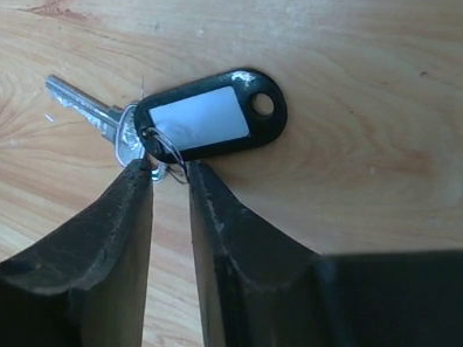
I'm curious how wide the oblong black plastic tag near (220, 113) is. (in cm) Just the number.
=> 2.1
Checking: how far is the oblong black plastic tag near (220, 113) from my camera right now (cm)? Just the number.
=> 13.4
